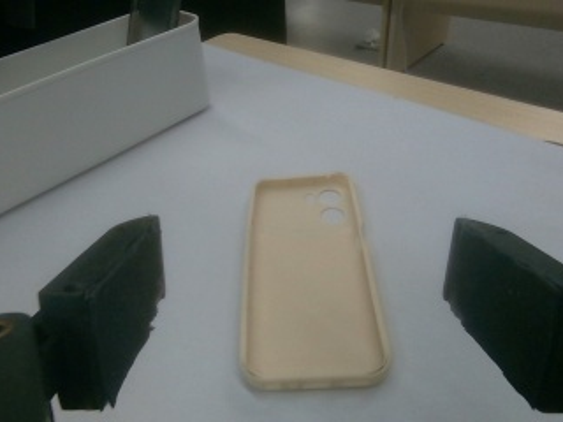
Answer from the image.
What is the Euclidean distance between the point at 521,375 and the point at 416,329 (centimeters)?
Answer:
14.9 centimeters
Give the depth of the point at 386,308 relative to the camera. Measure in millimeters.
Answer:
231 millimeters
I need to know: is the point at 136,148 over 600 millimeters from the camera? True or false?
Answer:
false
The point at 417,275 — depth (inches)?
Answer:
9.6 inches
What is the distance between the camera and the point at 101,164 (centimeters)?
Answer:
37.1 centimeters
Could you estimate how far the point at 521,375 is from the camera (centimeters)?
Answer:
7.7 centimeters
